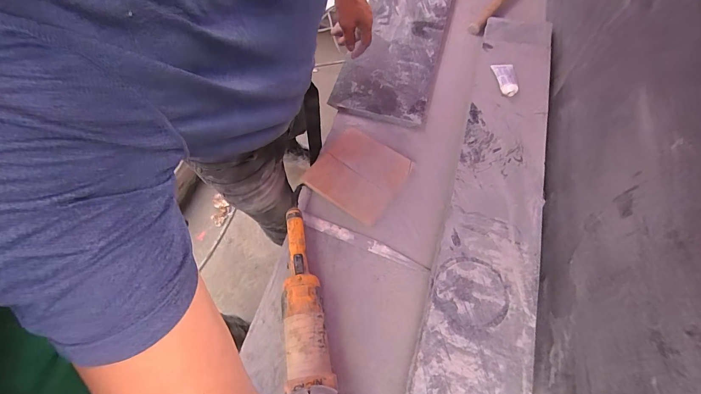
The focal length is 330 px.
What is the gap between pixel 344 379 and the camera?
51.6 cm

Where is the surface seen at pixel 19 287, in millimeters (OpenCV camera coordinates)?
(-136, 37, 134)

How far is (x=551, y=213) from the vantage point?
22.17 inches

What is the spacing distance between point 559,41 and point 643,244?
597 mm

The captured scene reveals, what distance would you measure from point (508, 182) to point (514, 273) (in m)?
0.164

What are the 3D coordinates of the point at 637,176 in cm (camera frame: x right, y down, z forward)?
(32.6, -2.3, 37.4)

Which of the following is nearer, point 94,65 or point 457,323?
point 94,65

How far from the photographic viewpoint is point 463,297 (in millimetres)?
487

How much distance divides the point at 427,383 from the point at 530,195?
34.7 cm

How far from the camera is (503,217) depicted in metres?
0.546

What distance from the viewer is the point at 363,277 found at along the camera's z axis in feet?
1.945

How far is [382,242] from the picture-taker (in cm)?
61.3

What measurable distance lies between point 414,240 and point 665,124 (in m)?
0.372

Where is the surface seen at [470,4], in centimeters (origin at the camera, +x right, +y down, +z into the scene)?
(35.8, -57.4, 97.8)

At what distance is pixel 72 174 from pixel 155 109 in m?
0.045

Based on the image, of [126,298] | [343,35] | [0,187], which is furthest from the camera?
[343,35]

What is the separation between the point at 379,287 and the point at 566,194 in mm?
346

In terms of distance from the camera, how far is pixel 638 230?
1.143ft

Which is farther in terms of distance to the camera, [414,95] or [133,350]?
[414,95]

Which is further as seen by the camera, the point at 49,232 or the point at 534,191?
the point at 534,191

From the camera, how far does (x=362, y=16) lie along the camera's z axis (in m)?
0.639

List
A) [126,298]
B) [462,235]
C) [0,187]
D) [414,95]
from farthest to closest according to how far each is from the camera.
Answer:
1. [414,95]
2. [462,235]
3. [126,298]
4. [0,187]

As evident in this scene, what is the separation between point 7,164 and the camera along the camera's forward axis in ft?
0.378
